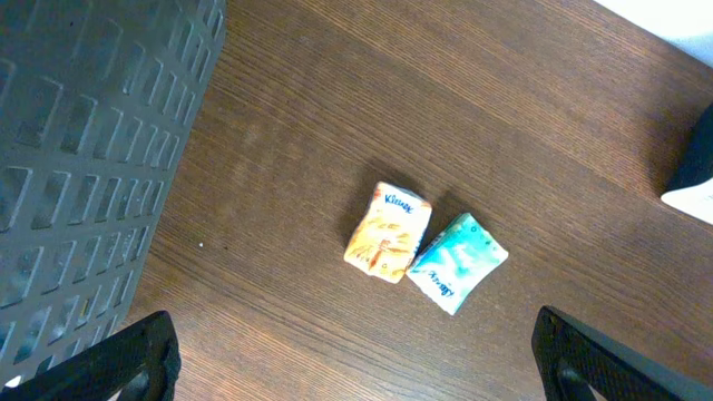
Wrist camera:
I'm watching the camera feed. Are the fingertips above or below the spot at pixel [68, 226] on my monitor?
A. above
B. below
B. below
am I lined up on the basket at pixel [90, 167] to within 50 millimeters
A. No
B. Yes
A. No
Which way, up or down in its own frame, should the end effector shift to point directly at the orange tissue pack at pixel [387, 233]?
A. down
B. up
A. down
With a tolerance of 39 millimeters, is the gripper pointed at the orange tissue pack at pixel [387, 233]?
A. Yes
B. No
B. No
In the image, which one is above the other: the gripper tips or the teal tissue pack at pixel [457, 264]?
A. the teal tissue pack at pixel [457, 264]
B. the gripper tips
A. the teal tissue pack at pixel [457, 264]
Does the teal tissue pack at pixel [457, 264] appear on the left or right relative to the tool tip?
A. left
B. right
B. right
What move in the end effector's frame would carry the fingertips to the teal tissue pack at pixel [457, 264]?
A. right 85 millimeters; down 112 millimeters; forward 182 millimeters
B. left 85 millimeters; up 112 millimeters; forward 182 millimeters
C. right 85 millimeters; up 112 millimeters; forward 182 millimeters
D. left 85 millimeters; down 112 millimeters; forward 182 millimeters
A. right 85 millimeters; down 112 millimeters; forward 182 millimeters
